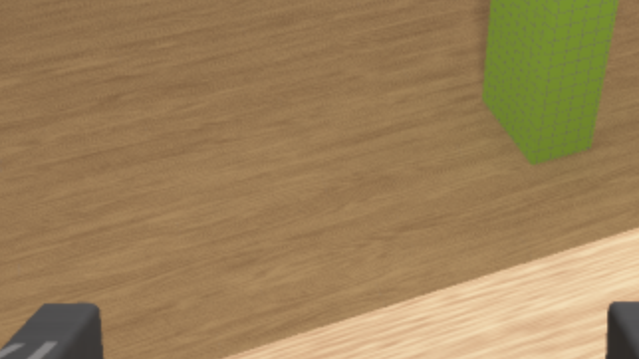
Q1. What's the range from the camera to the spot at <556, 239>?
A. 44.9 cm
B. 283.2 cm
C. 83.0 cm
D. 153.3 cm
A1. D.

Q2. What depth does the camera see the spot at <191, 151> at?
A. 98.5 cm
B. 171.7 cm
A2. B.

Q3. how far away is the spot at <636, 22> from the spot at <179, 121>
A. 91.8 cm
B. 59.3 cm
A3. A.

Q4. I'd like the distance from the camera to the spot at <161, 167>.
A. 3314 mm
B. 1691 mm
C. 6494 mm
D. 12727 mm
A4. B.

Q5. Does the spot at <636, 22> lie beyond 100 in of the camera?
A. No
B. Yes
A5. A.

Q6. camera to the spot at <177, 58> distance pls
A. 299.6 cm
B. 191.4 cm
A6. B.

